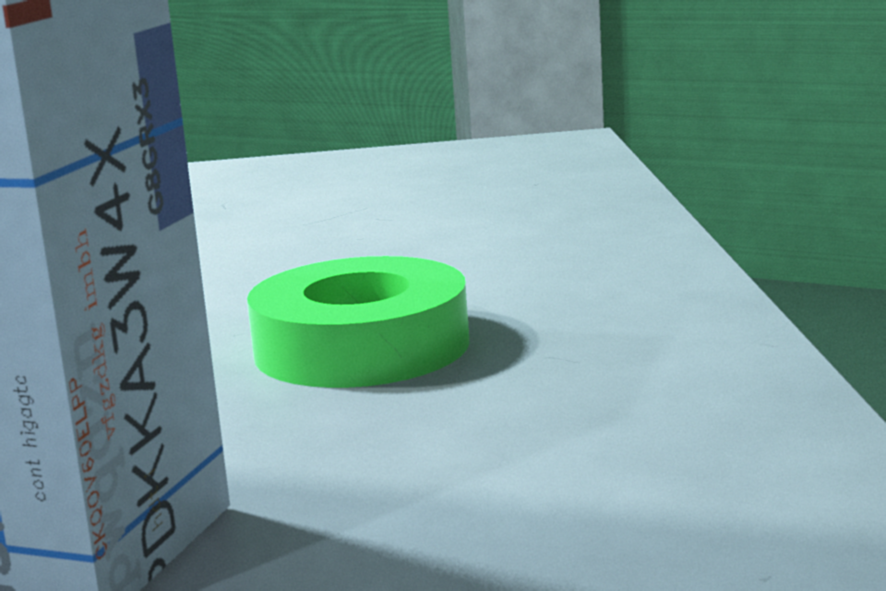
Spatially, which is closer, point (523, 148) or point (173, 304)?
point (173, 304)

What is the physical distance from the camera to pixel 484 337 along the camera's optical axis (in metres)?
0.449

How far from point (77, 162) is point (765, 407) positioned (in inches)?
7.51

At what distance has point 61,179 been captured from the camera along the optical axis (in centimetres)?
27.8

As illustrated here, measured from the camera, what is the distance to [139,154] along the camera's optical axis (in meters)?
0.304

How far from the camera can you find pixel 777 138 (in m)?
2.870

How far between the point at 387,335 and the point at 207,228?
20.1 cm

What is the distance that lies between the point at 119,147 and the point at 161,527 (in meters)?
0.083

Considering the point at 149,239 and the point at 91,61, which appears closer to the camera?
the point at 91,61

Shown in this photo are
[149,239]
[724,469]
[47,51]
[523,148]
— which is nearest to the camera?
[47,51]

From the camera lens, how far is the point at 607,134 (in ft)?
2.335

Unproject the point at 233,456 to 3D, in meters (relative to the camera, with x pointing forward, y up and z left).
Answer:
(0.377, -0.041, 0.053)

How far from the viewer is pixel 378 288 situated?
1.501ft

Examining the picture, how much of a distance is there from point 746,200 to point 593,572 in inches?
106.50

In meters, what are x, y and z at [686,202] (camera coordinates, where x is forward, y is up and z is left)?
(3.003, 0.188, -0.493)

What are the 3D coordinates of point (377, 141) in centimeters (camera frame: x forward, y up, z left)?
(332.0, 34.4, 14.6)

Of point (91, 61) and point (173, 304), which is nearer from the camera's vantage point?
point (91, 61)

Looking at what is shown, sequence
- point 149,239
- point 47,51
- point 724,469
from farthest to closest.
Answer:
point 724,469, point 149,239, point 47,51

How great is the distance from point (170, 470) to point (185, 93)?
331.3 cm

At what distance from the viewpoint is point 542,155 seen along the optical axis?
2.224ft

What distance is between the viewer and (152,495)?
31.4 centimetres

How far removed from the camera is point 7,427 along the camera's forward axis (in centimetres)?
29.1

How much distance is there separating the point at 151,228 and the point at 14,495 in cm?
6.1
